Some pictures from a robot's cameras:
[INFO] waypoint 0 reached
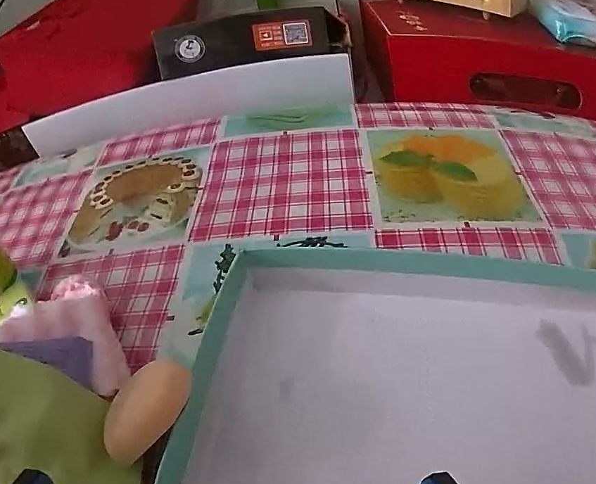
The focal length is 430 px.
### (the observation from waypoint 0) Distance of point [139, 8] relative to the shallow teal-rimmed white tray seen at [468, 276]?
52.5 cm

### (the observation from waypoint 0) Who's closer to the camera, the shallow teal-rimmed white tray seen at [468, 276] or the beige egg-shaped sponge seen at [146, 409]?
The beige egg-shaped sponge

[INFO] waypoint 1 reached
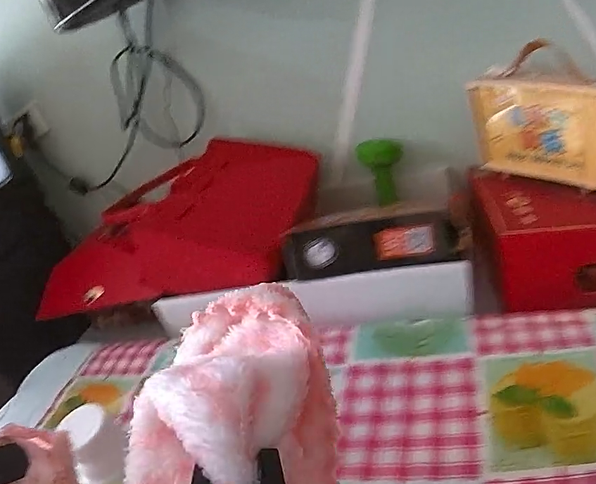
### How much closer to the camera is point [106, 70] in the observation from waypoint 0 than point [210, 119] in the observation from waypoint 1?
32.5 cm

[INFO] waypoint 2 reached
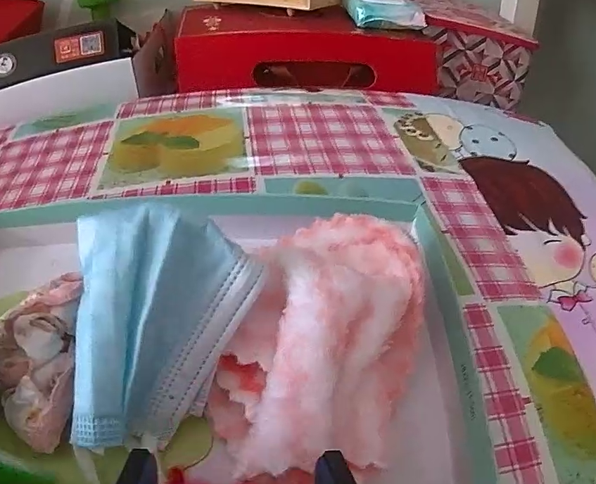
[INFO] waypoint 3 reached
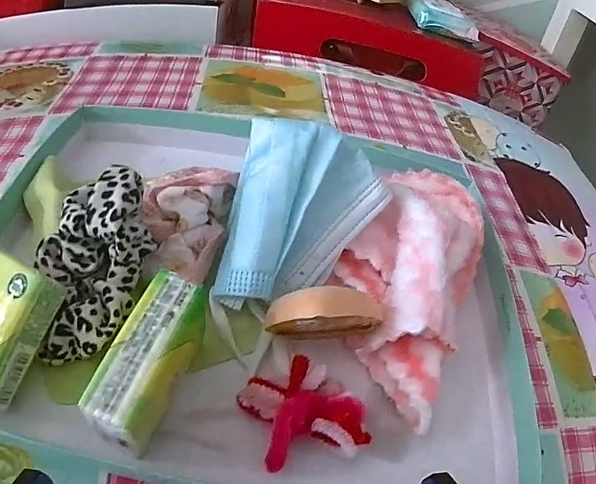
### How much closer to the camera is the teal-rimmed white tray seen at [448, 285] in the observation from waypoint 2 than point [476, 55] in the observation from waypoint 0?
23.0 cm

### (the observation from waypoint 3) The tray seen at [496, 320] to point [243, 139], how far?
20.0 cm

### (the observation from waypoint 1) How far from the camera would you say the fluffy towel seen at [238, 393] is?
11.1 cm

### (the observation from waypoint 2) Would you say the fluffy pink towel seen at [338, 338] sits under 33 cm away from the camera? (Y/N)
Y

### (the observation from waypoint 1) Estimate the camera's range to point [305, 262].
48.2 cm

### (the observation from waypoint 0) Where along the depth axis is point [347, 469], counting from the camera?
16.3 cm

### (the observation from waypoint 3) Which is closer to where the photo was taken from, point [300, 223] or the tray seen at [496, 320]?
Point [300, 223]

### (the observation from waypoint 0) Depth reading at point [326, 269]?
22.6 cm

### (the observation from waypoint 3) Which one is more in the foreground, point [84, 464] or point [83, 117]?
Point [84, 464]

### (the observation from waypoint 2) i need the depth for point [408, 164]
33.3 cm

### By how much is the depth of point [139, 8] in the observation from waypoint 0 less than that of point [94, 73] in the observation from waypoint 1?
24.7 cm

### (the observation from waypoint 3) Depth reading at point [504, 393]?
20.4 cm

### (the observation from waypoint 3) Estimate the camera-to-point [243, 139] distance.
29.6 cm

